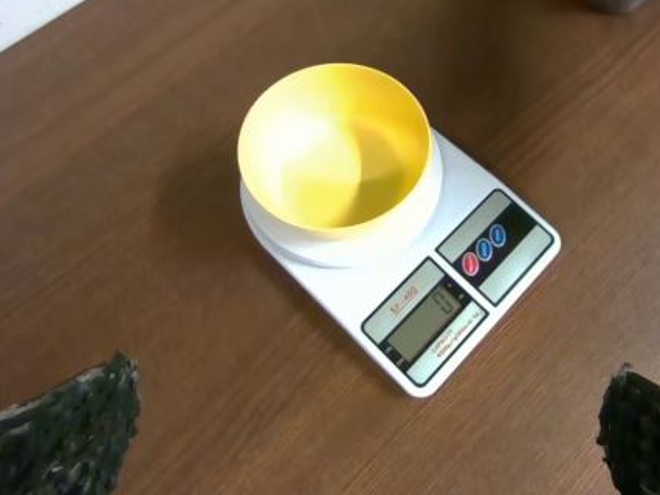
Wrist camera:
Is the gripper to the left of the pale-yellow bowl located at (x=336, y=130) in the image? no
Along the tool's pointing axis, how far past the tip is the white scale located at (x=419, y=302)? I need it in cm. 20.4 cm in the pointing direction.
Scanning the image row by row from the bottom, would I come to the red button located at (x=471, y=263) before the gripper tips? No.
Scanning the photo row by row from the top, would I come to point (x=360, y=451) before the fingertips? No.
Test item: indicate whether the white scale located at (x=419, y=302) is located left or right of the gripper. Confirmed: right.
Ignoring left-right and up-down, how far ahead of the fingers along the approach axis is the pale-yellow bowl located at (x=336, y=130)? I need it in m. Something like 0.281 m.
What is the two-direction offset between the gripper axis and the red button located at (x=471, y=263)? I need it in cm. In gripper coordinates, pointing the fingers straight at the red button located at (x=471, y=263) calls for a shift of 6.5 cm to the right and 10.8 cm down.
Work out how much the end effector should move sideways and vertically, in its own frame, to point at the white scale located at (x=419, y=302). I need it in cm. The in-plane displacement from the gripper axis to the white scale located at (x=419, y=302) amounts to 2.8 cm to the right and 12.5 cm down.
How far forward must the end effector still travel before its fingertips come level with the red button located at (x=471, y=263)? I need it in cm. Around 22.5 cm forward.
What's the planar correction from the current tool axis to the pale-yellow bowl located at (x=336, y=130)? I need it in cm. Move the gripper 2.9 cm to the left and 3.1 cm down.
